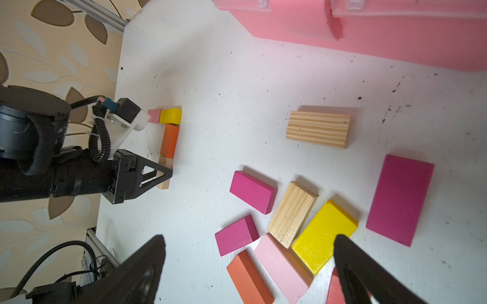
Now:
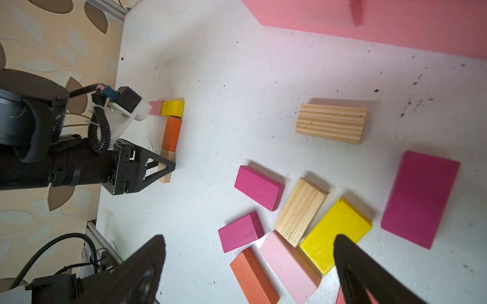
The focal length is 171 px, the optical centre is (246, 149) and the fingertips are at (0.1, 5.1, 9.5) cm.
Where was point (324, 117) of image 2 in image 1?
[312, 124]
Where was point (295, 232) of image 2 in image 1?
[287, 234]
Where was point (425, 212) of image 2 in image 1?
[405, 211]
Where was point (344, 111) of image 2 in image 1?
[330, 118]
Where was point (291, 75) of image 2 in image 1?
[281, 83]
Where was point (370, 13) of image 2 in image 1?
[349, 28]
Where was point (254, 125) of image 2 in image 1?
[248, 132]
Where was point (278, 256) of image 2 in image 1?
[271, 258]
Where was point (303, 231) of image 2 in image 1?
[295, 233]
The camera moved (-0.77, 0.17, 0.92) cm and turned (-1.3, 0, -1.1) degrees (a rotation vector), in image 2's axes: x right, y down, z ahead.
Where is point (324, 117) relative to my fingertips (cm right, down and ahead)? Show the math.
In image 1: (312, 124)
Lens distortion: small
Without the rotation = (312, 124) rotated by (1.3, 0, 1.1) degrees = (313, 121)
Parallax in x = 313 - 324 = -11 px
Pixels from centre = 313 - 246 = 67 px
Depth = (focal length * move right - pixels from centre * move ahead) / parallax = (171 * (-0.77) - 67 * 0.92) / (-11) = (-131.67 - 61.64) / (-11) = -193.31 / (-11) = 17.6 cm
Right of the camera ~ 8.1 cm
Down from the camera ~ -3.1 cm
Offset = (right, down, depth) - fingertips = (8.1, -3.1, 17.6) - (0.1, 5.1, 9.5) = (8.0, -8.2, 8.1) cm
Between the fingers? no
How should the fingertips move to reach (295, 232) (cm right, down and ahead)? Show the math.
In image 1: (287, 234)
Lens distortion: small
Without the rotation = (287, 234) rotated by (1.3, 0, 1.1) degrees = (285, 230)
Parallax in x = 285 - 295 = -10 px
Pixels from centre = 285 - 246 = 39 px
Depth = (focal length * move right - pixels from centre * move ahead) / parallax = (171 * (-0.77) - 39 * 0.92) / (-10) = (-131.67 - 35.88) / (-10) = -167.55 / (-10) = 16.8 cm
Right of the camera ~ 4.8 cm
Down from the camera ~ 7.6 cm
Offset = (right, down, depth) - fingertips = (4.8, 7.6, 16.8) - (0.1, 5.1, 9.5) = (4.7, 2.5, 7.3) cm
Between the fingers? no
